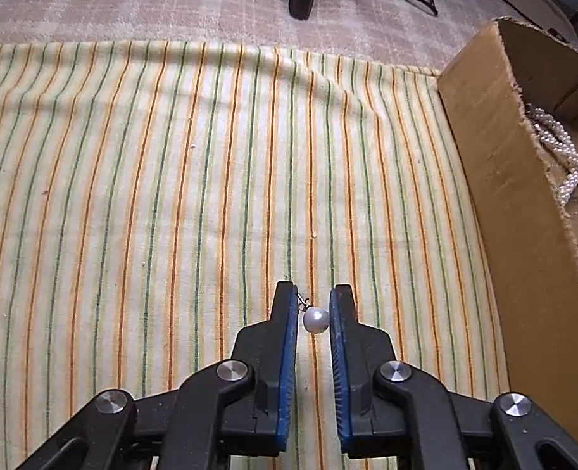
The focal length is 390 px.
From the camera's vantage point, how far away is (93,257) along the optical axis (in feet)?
0.437

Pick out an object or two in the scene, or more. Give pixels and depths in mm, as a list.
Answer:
- cardboard box (511, 201): 156 mm
- pearl earring (315, 320): 120 mm
- striped cloth (55, 189): 136 mm

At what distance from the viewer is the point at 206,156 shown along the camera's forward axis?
159mm

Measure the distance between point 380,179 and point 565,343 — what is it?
0.112m

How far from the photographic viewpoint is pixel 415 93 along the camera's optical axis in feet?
0.699

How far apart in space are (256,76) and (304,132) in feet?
0.123

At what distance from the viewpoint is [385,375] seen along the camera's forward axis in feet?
0.257

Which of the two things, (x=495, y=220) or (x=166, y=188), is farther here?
(x=495, y=220)

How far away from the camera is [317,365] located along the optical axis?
0.465 feet

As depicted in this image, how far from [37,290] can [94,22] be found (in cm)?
14.4

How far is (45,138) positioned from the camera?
141 mm

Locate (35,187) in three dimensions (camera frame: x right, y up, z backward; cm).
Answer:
(-10.3, 1.7, -13.4)

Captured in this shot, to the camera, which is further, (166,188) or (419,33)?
(419,33)

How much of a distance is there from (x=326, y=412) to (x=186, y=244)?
3.23 inches

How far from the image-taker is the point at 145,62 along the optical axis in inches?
6.58

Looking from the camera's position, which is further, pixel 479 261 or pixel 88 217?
pixel 479 261

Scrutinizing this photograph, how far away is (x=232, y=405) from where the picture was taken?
7.5cm

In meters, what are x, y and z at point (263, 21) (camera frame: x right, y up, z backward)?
(-0.016, 0.123, -0.202)
